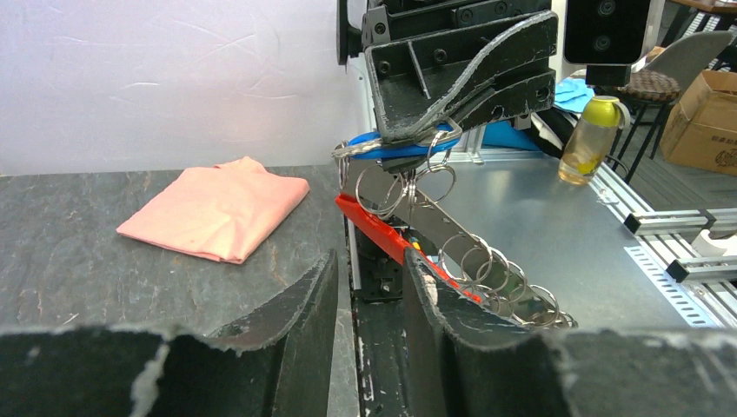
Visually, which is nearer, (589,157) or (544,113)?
(589,157)

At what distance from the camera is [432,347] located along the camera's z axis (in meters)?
0.071

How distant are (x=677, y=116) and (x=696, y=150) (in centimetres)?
25.5

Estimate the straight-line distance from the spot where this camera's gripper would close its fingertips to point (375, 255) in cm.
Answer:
43.8

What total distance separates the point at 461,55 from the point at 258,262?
47.5 centimetres

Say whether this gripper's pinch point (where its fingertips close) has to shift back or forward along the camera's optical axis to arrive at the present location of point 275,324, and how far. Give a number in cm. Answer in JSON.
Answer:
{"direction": "back", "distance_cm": 7.2}

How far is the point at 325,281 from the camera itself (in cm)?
10.8

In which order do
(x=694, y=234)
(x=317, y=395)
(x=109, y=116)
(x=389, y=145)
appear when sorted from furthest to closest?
(x=109, y=116) > (x=694, y=234) > (x=389, y=145) > (x=317, y=395)

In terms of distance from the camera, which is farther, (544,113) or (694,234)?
(544,113)

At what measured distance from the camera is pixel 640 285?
0.574 metres

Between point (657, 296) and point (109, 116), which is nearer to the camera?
point (657, 296)

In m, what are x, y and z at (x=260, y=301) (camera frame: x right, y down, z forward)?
(-0.161, 0.130, 0.528)

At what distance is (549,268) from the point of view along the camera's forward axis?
1.950ft

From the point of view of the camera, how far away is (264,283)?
21.71 inches

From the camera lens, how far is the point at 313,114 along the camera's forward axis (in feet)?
2.533

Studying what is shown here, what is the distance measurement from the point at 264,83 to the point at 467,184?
0.444 meters

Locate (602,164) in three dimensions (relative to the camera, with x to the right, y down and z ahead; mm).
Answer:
(512, -101, 836)

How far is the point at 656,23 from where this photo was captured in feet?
0.646

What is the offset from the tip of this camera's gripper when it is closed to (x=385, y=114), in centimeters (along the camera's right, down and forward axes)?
(0.7, -5.9, 1.1)

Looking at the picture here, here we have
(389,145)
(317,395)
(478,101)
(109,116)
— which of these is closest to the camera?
(317,395)

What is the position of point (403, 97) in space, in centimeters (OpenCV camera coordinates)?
(1.3, -5.2, 17.4)

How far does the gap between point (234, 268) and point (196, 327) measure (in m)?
0.107

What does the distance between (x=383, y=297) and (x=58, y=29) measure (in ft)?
2.276

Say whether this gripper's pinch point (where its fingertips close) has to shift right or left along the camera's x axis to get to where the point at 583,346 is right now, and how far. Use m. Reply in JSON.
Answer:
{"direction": "right", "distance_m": 0.020}

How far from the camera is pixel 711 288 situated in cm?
57.4

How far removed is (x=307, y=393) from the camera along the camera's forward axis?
7.6 cm

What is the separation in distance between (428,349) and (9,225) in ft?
2.718
